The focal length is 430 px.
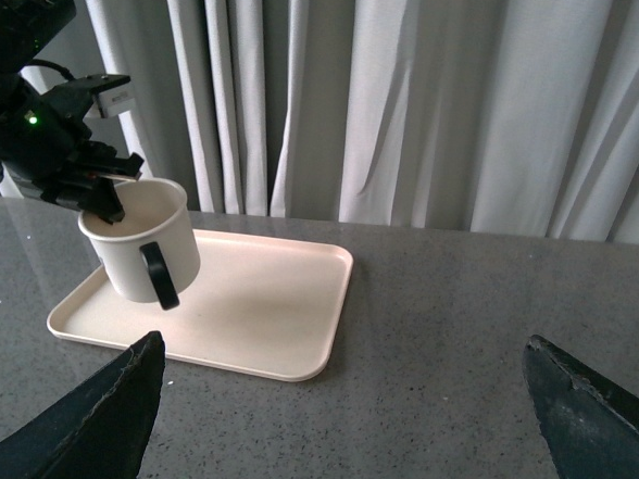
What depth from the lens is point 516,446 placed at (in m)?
0.337

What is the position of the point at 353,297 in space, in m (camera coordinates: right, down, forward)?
(0.039, 0.067, 0.500)

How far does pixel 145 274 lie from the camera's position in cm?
38.0

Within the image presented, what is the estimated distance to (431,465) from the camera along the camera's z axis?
0.324 meters

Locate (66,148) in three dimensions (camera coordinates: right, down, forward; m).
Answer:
(-0.193, -0.070, 0.324)

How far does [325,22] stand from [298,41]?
0.042 m

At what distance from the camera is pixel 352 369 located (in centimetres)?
40.4

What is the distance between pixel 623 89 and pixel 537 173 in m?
0.121

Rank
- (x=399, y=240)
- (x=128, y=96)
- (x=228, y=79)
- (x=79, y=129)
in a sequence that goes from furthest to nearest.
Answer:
1. (x=399, y=240)
2. (x=228, y=79)
3. (x=128, y=96)
4. (x=79, y=129)

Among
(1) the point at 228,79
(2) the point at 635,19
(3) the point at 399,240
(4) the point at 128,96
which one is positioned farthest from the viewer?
(3) the point at 399,240

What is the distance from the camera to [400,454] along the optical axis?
1.087 feet

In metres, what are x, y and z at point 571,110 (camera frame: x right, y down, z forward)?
(0.282, -0.145, 0.492)

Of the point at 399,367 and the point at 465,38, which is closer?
the point at 399,367

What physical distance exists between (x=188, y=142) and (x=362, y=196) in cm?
27.3

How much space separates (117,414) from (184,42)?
1.805ft

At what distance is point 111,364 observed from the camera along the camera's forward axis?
0.083 meters

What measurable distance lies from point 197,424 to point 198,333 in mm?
110

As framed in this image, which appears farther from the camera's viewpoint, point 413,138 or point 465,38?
point 413,138

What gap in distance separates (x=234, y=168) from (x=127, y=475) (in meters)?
0.575

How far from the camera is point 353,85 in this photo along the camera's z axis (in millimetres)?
526

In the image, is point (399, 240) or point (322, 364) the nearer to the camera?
point (322, 364)

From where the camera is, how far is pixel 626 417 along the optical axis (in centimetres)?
7.2

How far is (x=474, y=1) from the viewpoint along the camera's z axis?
18.94 inches
